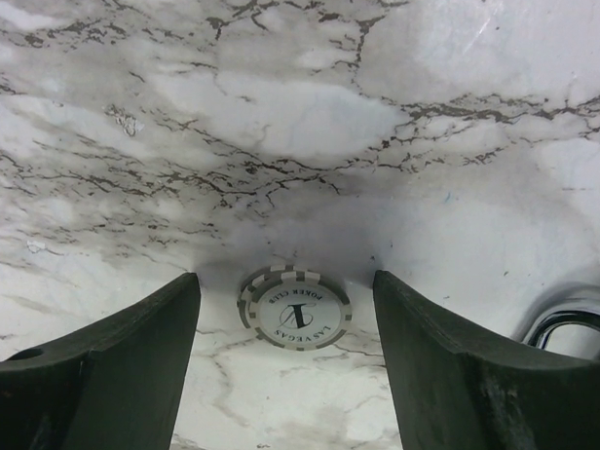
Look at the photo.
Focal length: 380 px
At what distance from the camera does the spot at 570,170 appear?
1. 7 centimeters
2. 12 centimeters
2
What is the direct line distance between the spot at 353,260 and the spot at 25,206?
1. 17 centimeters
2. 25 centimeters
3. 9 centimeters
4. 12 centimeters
4
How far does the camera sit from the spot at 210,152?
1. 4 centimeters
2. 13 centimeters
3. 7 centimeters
2
